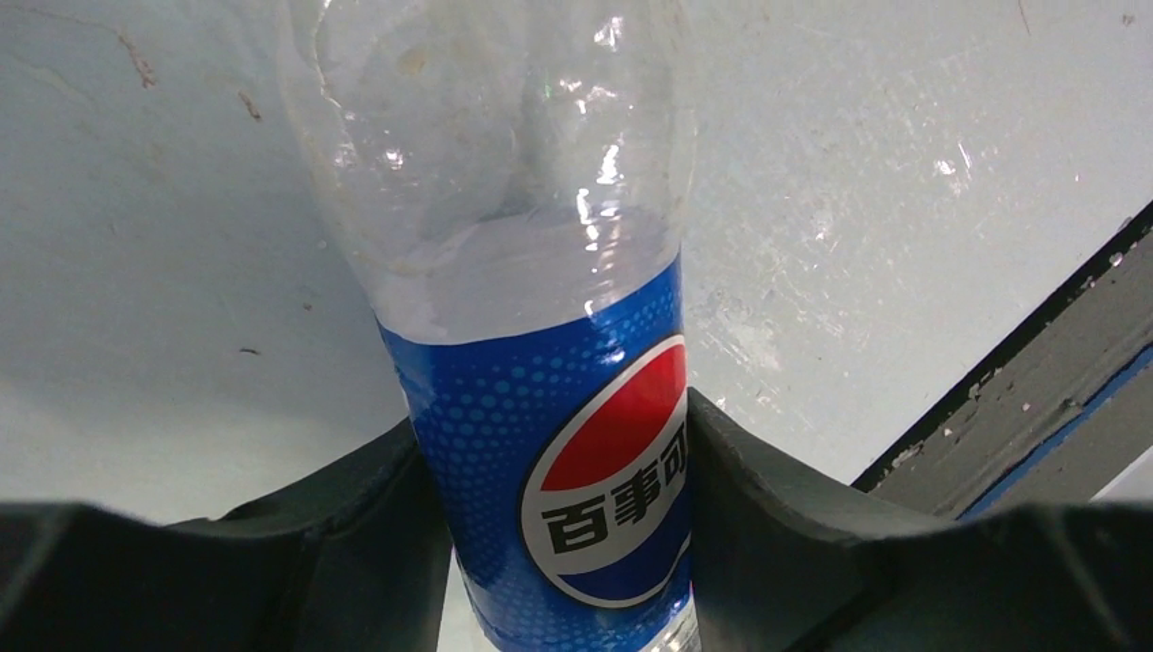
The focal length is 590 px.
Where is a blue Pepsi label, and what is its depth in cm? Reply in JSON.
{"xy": [545, 408], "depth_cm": 9.2}
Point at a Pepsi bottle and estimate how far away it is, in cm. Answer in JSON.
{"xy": [490, 114], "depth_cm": 12.0}
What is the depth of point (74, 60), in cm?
10.1
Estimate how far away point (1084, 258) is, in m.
0.204
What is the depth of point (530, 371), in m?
0.090
